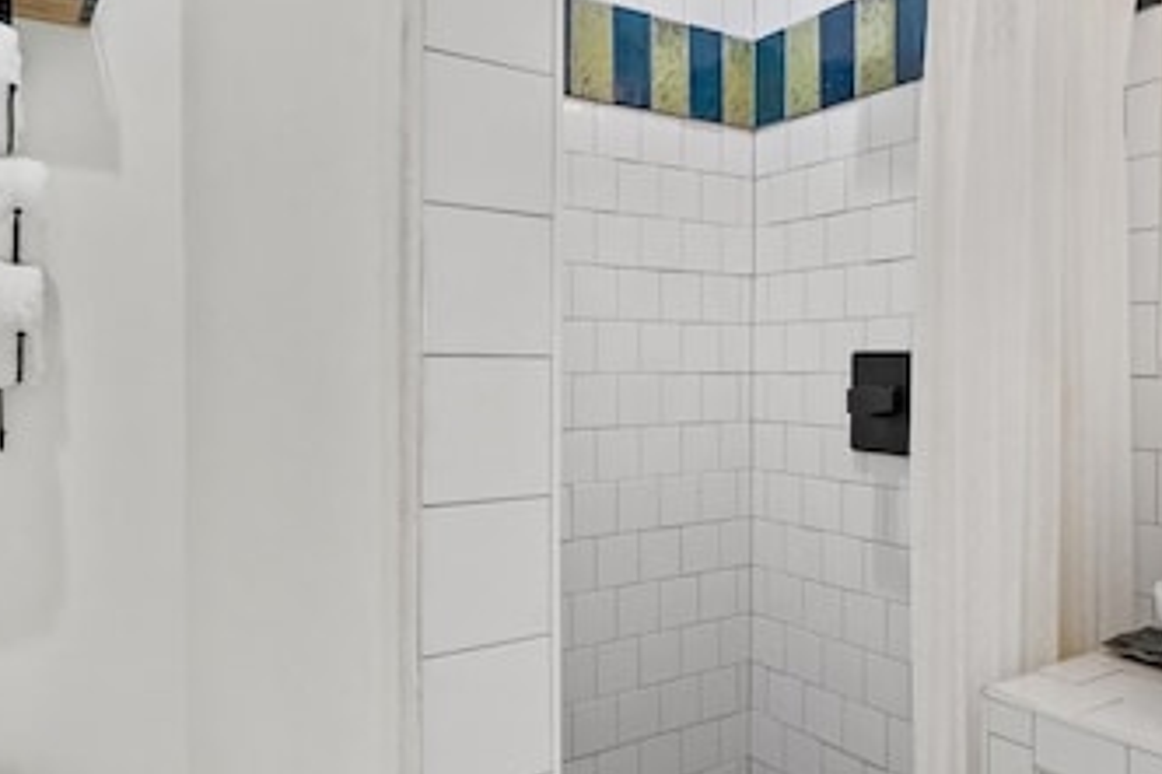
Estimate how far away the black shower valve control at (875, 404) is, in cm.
197.1
